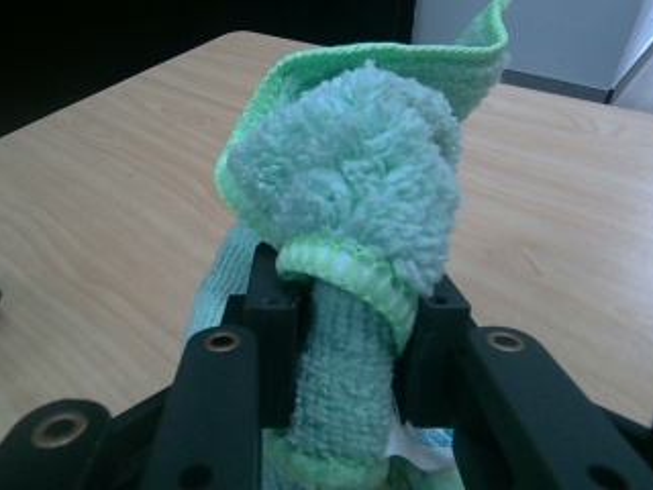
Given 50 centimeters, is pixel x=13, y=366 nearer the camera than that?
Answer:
Yep.
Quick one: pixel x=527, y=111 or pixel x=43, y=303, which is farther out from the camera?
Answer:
Pixel x=527, y=111.
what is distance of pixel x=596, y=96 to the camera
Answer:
Approx. 150.7 centimeters.
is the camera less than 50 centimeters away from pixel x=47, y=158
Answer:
Yep.
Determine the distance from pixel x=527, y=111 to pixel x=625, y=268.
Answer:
Approx. 18.1 centimeters.
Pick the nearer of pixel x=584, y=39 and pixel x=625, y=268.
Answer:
Pixel x=625, y=268.
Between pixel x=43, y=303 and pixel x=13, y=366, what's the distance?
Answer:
Approx. 4.4 centimeters.
